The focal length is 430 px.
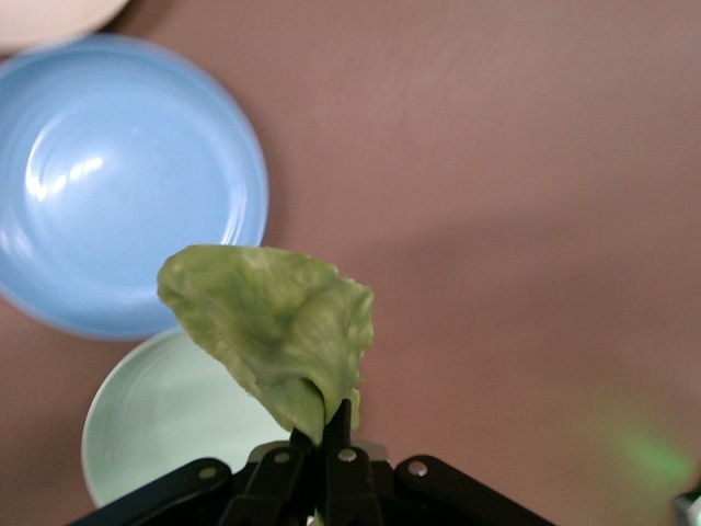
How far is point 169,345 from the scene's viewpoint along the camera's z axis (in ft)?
1.007

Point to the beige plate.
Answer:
(45, 14)

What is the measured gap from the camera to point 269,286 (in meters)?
0.147

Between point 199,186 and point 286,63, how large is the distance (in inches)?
4.28

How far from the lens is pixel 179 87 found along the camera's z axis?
11.28 inches

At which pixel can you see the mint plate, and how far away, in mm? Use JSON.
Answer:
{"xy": [153, 423], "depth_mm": 320}

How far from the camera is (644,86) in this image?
352mm

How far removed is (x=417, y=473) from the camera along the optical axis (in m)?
0.106

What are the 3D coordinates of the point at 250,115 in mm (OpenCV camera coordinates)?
(-74, -108, 305)

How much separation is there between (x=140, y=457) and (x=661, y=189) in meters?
0.485

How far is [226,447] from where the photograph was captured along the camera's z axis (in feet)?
1.093

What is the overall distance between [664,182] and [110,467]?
0.507 meters

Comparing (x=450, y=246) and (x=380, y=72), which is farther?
(x=450, y=246)

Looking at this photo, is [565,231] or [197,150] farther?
[565,231]

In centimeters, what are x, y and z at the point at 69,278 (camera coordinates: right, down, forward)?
(-19.6, 1.0, 29.0)

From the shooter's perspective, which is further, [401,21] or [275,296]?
[401,21]

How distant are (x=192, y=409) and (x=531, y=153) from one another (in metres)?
0.337

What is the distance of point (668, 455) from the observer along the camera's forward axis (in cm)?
41.6

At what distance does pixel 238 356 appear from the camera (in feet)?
0.479
